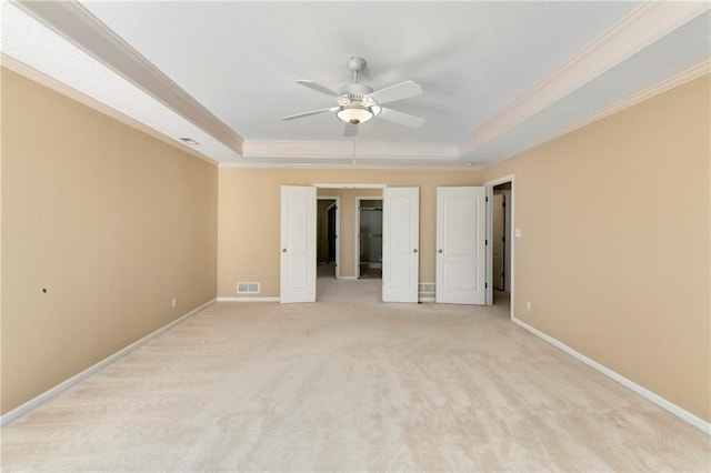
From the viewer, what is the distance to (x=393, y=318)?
14.7 feet

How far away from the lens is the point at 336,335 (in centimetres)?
374

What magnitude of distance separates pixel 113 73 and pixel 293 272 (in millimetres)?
3700

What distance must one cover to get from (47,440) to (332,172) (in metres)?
4.58

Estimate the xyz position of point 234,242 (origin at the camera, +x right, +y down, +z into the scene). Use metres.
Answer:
(-2.16, 0.11, 5.32)

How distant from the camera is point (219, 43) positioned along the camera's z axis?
213 centimetres

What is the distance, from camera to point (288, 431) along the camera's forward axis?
1954 mm

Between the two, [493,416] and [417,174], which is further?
[417,174]

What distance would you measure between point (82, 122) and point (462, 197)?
16.4 ft

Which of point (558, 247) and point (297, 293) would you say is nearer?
point (558, 247)

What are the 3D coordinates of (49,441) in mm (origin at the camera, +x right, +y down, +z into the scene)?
(-1903, 1274, 1849)

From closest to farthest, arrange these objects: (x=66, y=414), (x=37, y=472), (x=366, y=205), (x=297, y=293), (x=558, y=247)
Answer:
1. (x=37, y=472)
2. (x=66, y=414)
3. (x=558, y=247)
4. (x=297, y=293)
5. (x=366, y=205)

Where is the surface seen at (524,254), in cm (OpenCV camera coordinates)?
(234, 25, 410)

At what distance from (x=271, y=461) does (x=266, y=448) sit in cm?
12

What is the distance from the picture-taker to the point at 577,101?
258cm

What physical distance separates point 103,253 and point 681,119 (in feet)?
16.2

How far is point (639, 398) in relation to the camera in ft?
7.80

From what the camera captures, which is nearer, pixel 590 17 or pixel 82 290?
pixel 590 17

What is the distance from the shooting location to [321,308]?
5023 mm

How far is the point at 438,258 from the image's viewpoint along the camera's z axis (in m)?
5.29

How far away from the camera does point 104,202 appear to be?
2.85 metres

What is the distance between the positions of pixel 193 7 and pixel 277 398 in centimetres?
273

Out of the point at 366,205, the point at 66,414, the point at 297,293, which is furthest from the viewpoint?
the point at 366,205
